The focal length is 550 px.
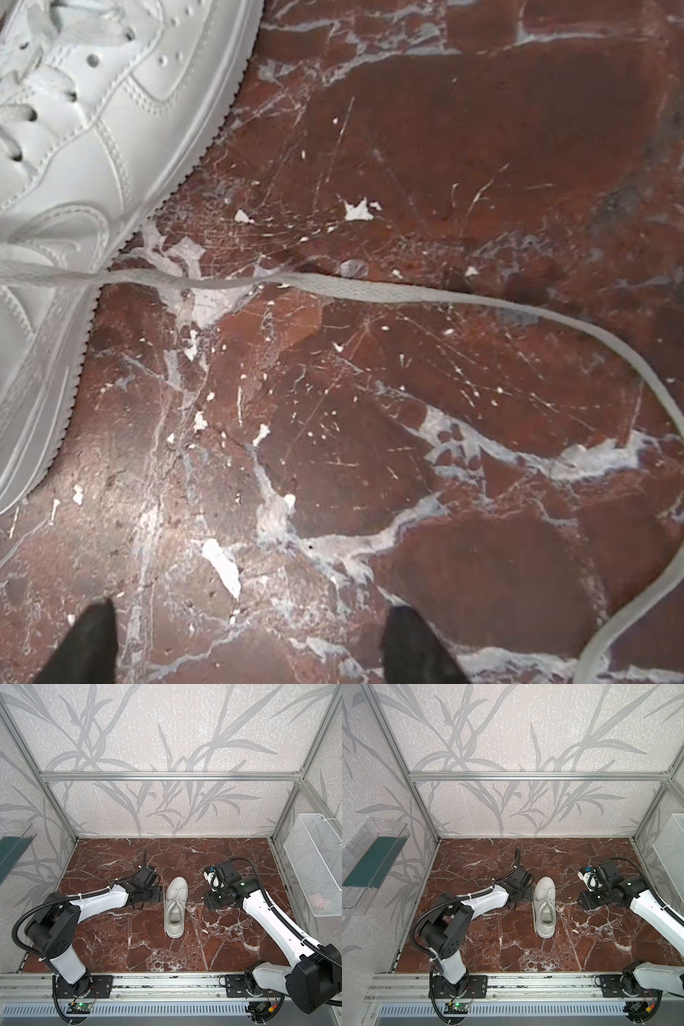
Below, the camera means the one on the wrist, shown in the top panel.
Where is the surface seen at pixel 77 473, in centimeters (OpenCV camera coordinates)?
(-12.5, 5.8, 24.5)

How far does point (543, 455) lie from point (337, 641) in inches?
4.50

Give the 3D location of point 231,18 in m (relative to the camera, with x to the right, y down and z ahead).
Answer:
(-0.042, -0.114, 0.200)

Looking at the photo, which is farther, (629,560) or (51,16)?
(629,560)

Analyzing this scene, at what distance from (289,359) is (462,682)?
0.561 ft

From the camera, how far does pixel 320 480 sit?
9.69 inches

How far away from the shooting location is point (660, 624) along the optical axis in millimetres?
251

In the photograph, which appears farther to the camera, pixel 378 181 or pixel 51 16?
pixel 378 181

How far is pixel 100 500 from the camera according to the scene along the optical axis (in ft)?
0.806

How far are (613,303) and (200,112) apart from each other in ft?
0.587

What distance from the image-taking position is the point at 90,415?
243 mm

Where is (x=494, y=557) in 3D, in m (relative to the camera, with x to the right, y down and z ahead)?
(0.060, 0.083, 0.249)

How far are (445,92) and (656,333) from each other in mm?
123

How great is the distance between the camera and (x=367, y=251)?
0.790 ft

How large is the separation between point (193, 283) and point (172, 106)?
2.95 inches

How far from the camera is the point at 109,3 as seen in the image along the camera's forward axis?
16.5cm

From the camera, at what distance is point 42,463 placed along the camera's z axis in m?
0.230

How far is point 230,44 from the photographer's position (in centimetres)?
20.7

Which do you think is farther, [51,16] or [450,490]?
[450,490]

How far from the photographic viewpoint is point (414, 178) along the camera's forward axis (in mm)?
239

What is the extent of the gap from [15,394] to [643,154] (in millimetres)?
253
